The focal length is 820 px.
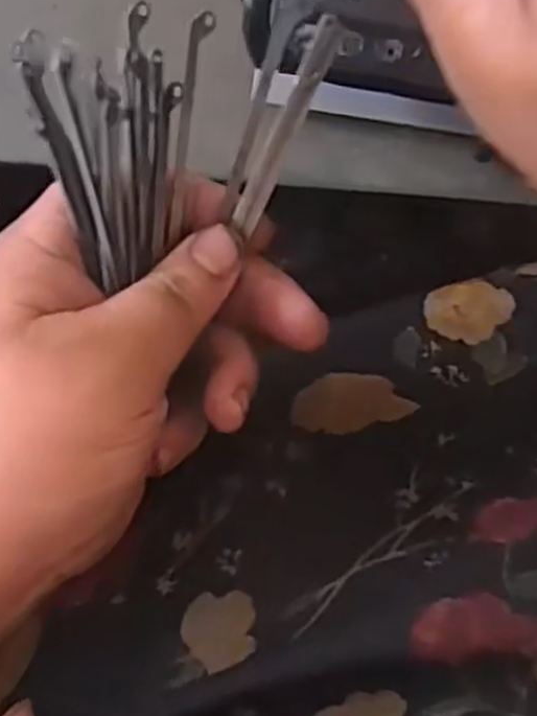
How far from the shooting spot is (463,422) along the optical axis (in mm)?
282

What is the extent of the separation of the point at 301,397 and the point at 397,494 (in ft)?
0.159

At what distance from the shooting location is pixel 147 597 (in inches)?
9.34

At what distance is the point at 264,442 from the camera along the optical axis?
265 millimetres

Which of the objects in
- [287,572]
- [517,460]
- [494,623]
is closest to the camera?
[494,623]

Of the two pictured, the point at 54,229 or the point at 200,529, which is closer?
the point at 54,229

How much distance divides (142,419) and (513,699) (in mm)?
117

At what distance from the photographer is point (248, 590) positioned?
23.4cm

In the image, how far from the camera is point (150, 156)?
0.226 meters

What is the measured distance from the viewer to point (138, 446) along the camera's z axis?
0.209 m

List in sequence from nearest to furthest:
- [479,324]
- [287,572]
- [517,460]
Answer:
[287,572] < [517,460] < [479,324]

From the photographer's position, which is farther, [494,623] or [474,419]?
[474,419]

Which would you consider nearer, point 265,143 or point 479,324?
point 265,143

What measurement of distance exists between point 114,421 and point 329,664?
8.5cm

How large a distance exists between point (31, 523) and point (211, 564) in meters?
0.061

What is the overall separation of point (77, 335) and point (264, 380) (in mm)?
94

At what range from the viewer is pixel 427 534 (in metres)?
0.241

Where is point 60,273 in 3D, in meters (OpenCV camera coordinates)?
(-0.054, -0.022, 0.213)

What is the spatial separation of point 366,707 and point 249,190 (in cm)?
14.1

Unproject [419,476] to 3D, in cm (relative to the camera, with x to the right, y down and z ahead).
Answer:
(4.7, 3.7, 25.9)

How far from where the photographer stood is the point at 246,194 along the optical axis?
0.231 meters

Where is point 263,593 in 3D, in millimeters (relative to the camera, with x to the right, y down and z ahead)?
(-1, 67, 233)

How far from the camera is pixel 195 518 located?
0.249m
